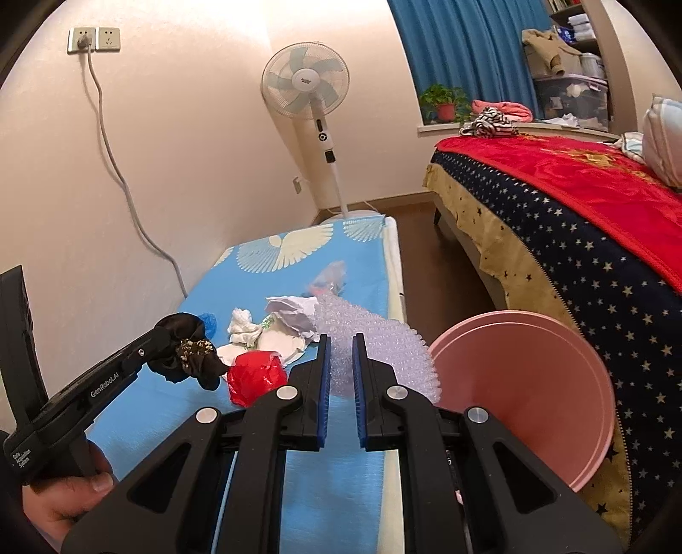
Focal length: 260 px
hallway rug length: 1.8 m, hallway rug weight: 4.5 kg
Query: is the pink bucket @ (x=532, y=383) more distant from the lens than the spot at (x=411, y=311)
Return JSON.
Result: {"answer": false}
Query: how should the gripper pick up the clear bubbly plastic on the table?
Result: pinch a loose edge gently and lift slowly, since it's light and squishy.
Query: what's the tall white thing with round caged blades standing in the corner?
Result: a standing fan
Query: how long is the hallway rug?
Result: the hallway rug is 1.8 m long.
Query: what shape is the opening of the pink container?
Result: it's round, though it looks a bit oval from this angle.
